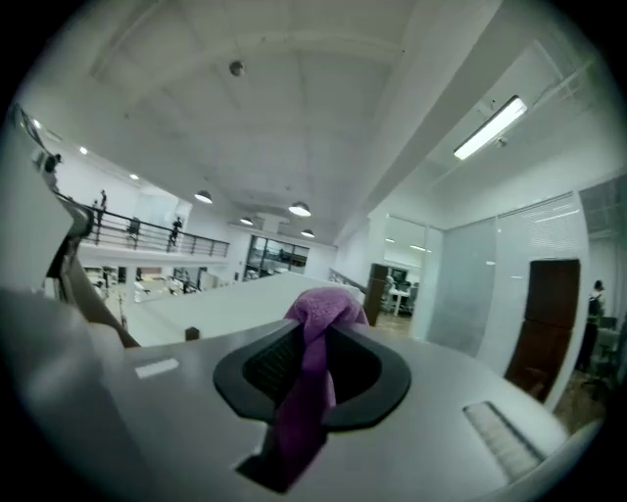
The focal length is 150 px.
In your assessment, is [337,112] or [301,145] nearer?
[337,112]

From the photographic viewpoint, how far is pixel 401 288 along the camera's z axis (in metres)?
4.369

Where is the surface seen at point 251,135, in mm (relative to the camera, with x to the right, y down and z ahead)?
(-1500, -2497, 2695)

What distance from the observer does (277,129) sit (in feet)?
8.183

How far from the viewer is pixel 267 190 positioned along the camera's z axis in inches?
197.43

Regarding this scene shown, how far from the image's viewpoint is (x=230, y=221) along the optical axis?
7.052 meters

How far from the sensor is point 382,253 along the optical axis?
94.38 inches

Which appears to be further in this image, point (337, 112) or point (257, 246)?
point (257, 246)

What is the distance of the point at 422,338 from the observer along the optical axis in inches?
86.66

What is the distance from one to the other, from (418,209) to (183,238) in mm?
7290

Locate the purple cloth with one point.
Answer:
[319, 305]

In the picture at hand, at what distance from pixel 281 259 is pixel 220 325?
6.064 meters

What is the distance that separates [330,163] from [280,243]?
5.193 m

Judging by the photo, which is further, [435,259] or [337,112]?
[435,259]

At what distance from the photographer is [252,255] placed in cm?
745.2

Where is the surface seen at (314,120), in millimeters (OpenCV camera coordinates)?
(-51, -2259, 2156)

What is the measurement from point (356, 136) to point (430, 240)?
243.9 cm

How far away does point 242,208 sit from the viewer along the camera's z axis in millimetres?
6934
